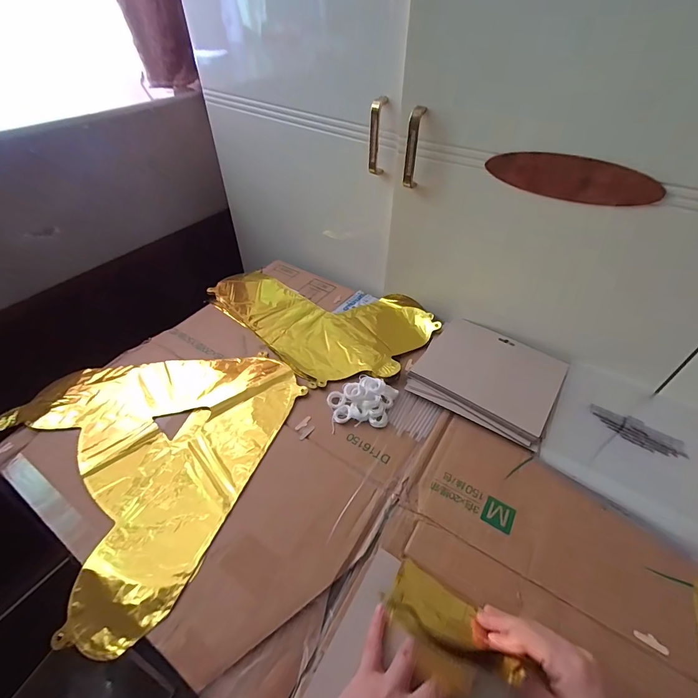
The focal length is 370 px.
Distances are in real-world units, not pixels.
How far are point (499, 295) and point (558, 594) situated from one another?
476mm

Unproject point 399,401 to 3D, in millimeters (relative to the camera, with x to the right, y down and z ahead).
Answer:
(73, 76, 537)

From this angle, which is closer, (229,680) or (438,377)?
(229,680)

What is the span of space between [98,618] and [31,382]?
615 millimetres

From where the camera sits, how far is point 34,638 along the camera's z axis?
1.100 meters

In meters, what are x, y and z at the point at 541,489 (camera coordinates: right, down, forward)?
(0.237, 0.173, 0.452)

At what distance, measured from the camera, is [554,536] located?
1.366 feet

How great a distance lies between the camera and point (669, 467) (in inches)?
19.49

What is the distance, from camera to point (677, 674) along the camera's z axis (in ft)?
1.084

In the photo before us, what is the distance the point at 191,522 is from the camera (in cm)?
41.3

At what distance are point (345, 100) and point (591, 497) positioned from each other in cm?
148.9

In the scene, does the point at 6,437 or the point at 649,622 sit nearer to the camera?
the point at 649,622

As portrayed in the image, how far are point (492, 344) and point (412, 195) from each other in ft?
0.897

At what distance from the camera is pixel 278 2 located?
1.501 metres

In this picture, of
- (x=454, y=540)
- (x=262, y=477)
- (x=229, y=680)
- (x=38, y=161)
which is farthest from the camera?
(x=38, y=161)

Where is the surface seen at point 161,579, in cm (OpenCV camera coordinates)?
(-19.3, 23.7, 37.7)

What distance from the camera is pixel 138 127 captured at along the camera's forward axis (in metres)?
0.884

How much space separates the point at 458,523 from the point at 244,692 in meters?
0.259

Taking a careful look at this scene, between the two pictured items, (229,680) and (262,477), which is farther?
(262,477)

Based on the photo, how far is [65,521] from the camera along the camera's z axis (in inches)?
16.48

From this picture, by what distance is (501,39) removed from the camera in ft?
1.925

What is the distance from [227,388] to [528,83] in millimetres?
700

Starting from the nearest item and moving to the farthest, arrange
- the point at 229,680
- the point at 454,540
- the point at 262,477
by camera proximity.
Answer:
the point at 229,680, the point at 454,540, the point at 262,477
